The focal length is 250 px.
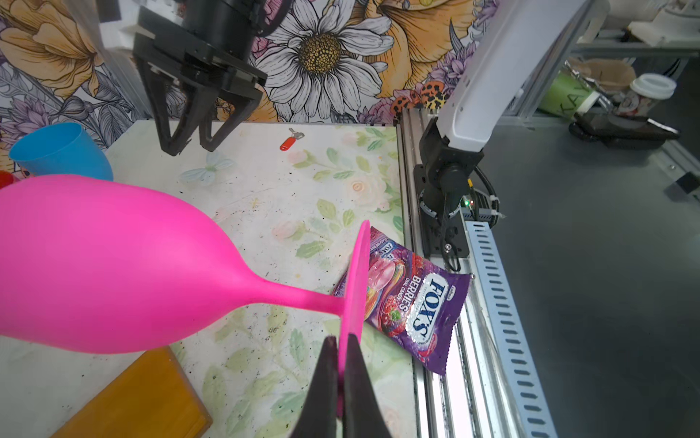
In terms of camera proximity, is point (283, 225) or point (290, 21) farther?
point (290, 21)

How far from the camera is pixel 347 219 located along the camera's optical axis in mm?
455

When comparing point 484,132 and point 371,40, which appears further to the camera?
point 371,40

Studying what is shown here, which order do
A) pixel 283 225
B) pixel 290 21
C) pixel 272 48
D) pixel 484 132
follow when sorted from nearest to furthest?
pixel 484 132, pixel 283 225, pixel 290 21, pixel 272 48

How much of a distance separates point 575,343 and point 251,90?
48.9 centimetres

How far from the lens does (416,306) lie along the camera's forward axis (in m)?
0.333

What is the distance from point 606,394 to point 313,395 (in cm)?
41.9

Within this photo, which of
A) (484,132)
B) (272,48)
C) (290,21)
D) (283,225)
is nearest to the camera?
(484,132)

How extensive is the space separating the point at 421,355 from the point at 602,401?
210 mm

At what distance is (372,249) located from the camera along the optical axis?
1.280 feet

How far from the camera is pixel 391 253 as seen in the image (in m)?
0.382

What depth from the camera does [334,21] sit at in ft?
1.732

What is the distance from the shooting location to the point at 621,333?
34.2 centimetres

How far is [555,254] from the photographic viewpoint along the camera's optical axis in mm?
408

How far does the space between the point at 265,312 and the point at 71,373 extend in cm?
25.4

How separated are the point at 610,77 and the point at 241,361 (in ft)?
3.399

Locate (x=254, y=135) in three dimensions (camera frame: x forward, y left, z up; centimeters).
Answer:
(60.6, 24.0, 19.6)

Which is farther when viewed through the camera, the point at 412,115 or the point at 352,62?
the point at 412,115

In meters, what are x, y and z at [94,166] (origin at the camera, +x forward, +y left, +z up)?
(0.360, 0.390, 0.075)

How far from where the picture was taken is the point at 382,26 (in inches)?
20.90

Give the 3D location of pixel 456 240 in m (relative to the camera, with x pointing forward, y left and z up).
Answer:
(0.413, -0.175, -0.033)

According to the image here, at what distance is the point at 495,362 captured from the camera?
0.322 meters

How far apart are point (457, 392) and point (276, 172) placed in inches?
18.44
